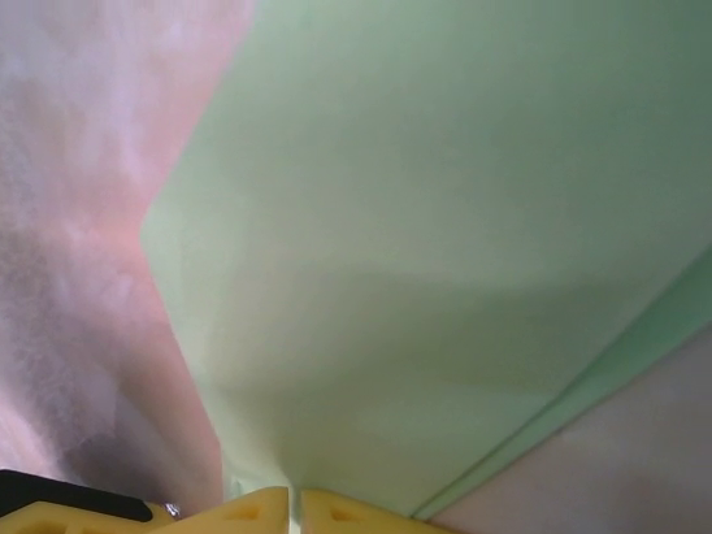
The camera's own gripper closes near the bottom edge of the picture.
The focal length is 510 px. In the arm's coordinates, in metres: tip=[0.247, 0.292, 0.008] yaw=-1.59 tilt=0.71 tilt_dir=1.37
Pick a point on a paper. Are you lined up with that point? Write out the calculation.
Paper: pixel (439, 233)
Where the gripper would land if lowered vertically: (300, 509)
Gap right in the image ≈ 0.023 m
Gap up in the image ≈ 0.054 m
Image right, in the arm's axes = (cos(yaw), sin(yaw)) = (cos(-1.59), sin(-1.59)) = (-0.019, -1.000)
Image up, in the arm's axes = (-sin(yaw), cos(yaw)) = (1.000, -0.019)
Move = gap right × image right + gap up × image up = 0.023 × (-0.019, -1.000) + 0.054 × (1.000, -0.019) = (0.054, -0.024) m
Target = tip + move = (0.247, 0.292) + (0.054, -0.024) = (0.301, 0.268) m
Distance to move = √(0.054² + (-0.024)²) = 0.059 m
Lined up (within 0.02 m)? 0.059 ≥ 0.02, so no
